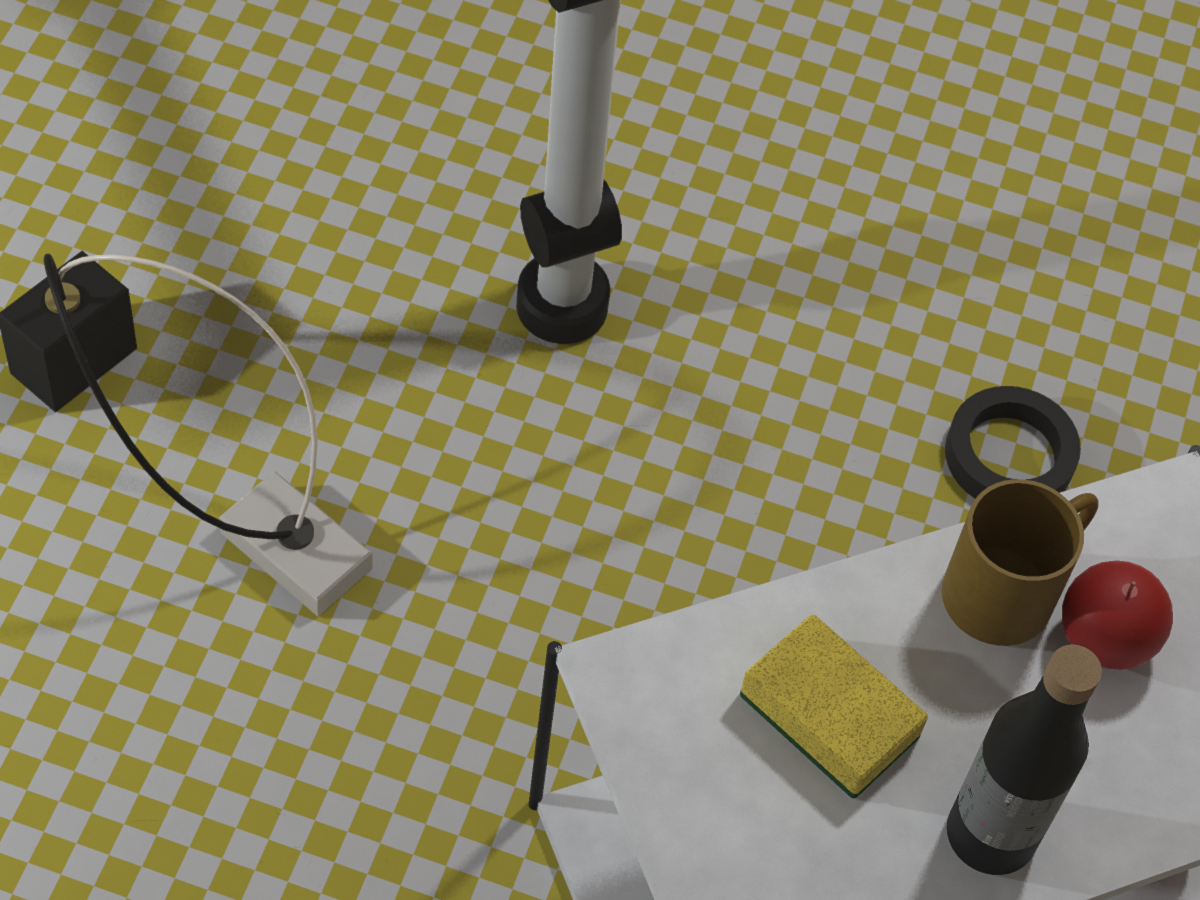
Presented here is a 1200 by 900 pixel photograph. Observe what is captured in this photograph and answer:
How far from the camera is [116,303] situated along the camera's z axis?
6.549 ft

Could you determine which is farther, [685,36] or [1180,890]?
[685,36]

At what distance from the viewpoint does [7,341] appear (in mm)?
1998

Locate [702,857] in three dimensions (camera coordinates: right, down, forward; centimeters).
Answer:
(6.6, 26.1, 159.0)

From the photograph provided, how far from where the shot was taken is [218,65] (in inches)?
88.20

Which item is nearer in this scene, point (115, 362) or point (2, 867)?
point (2, 867)

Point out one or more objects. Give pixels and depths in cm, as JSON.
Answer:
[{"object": "bottle", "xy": [1025, 767], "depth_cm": 147.8}]

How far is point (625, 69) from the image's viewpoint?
2.273 metres

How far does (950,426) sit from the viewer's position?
2.065 metres

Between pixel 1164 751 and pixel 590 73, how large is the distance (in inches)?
25.28

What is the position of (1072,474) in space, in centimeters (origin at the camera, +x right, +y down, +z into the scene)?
(38.8, 2.0, 204.3)

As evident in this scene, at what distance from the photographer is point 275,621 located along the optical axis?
1943mm

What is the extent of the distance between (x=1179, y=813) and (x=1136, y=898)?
0.245m

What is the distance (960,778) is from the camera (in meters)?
1.634

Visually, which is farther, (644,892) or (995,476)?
(995,476)

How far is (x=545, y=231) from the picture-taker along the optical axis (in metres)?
1.984

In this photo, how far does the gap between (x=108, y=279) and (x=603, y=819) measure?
59.0cm

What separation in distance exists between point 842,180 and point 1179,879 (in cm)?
70.1
